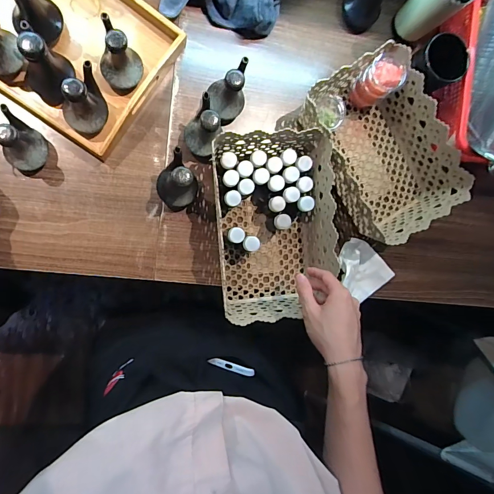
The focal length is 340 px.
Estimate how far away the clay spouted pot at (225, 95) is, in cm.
55.7
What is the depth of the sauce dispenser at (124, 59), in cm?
52.4
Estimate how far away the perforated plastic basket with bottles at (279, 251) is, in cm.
57.0
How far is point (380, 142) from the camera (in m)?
0.56
